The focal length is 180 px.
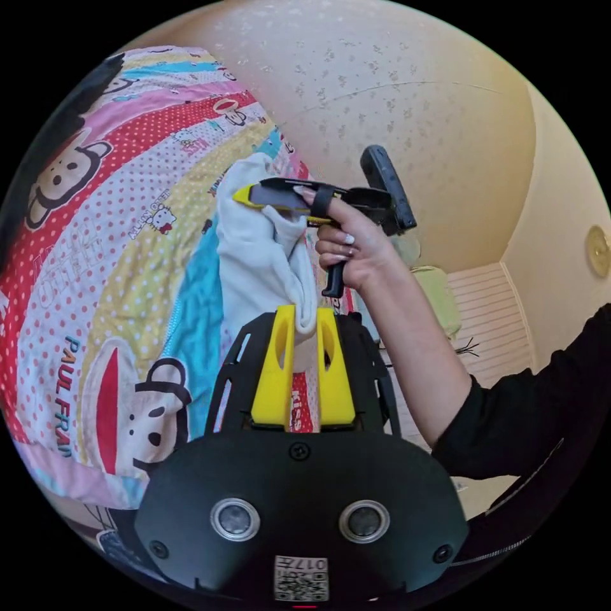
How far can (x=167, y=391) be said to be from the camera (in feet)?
0.72

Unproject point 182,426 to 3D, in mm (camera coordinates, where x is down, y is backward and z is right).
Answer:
(195, -222, -217)

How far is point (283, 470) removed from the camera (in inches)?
1.59

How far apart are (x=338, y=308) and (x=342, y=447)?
1055 mm

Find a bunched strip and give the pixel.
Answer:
[261, 267]

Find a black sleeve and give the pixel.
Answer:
(528,407)

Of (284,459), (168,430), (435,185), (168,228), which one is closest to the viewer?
(284,459)

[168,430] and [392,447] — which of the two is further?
[168,430]

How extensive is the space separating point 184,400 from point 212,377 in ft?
0.25

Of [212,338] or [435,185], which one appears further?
[435,185]

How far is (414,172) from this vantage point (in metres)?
1.12

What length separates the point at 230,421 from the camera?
5.8 cm

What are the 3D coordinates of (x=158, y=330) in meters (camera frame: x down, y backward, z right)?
(0.032, -0.238, -0.255)

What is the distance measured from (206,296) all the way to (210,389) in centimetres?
19.0

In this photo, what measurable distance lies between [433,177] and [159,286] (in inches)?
79.58

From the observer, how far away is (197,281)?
33.1cm

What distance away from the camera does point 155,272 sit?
24.9 centimetres

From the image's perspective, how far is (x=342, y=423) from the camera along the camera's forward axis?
6.1cm

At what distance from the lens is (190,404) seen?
0.824 ft
